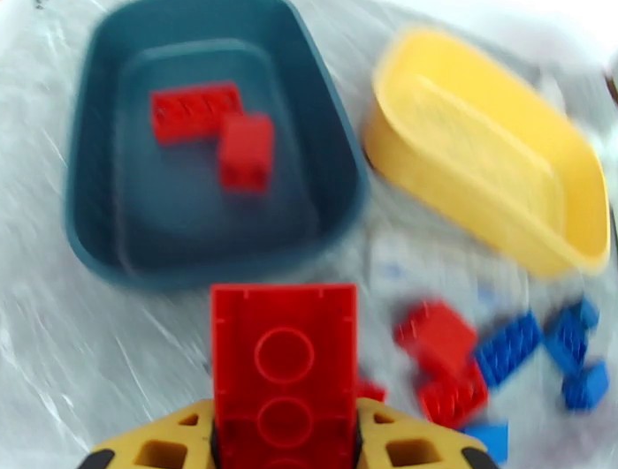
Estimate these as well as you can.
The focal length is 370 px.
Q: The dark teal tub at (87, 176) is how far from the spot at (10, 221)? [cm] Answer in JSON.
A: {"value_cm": 9.7}
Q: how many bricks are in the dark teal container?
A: there are two bricks in it.
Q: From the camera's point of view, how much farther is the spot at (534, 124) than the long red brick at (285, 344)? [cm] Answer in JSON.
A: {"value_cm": 23.2}
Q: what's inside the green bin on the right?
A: the bin on the right is actually yellow, and it looks empty.
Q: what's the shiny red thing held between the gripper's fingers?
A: a red toy building brick
